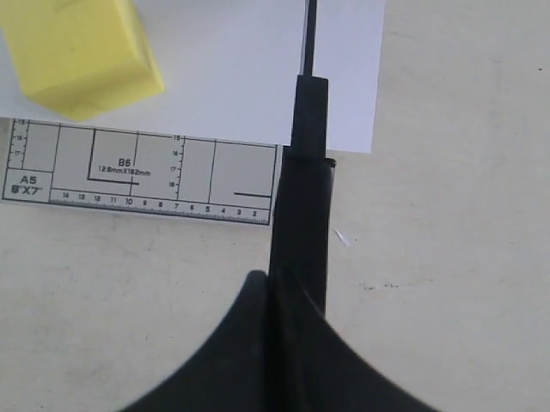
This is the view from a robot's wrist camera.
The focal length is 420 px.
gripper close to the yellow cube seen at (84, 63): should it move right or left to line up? left
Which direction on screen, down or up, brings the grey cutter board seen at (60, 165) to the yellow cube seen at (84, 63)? up
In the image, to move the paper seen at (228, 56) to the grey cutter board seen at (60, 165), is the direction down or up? down
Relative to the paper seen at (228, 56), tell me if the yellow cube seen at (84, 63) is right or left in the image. left
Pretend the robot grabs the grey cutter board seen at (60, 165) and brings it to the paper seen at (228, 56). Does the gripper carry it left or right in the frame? right
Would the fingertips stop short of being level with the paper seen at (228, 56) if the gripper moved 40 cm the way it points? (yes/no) No
